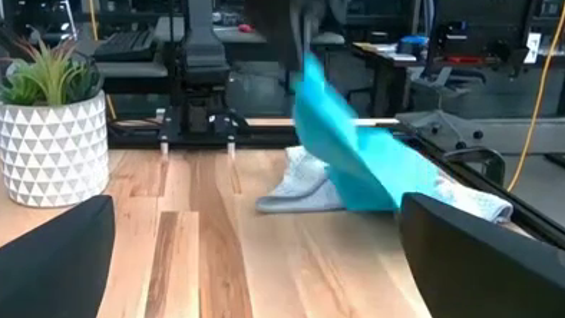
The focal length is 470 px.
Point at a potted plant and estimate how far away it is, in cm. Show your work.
Pixel: (48, 102)
Opposite edges: (43, 43), (57, 206)
Size in the image = √((57 - 43)² + (206 - 43)²) = 164 px
True size ≈ 18.7 cm
Depth = focal length × true size / size in the image = 470 × 18.7 / 164 = 53.6 cm
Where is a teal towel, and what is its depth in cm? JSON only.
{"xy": [379, 171], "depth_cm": 44.9}
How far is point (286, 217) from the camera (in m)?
0.531
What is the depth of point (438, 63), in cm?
218.8
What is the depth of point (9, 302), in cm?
6.3
